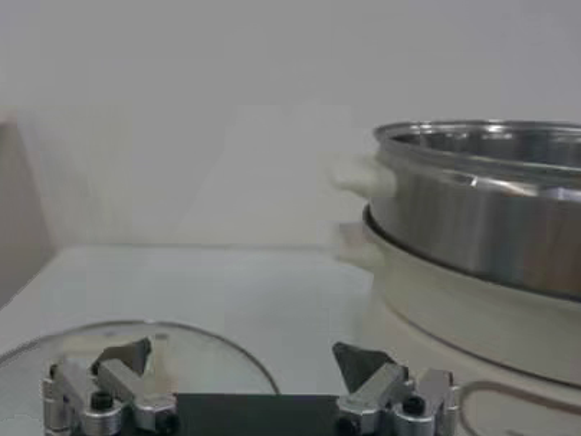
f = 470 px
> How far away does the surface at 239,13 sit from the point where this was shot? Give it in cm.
65.9 centimeters or so.
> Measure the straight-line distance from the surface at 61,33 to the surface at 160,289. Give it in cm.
39.4 centimeters
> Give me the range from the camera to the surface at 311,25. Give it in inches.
Around 26.4 inches.
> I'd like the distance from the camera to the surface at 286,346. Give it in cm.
Depth: 49.5 centimeters.
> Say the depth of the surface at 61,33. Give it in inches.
Estimated at 25.4 inches.
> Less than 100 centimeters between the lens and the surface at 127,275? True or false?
true
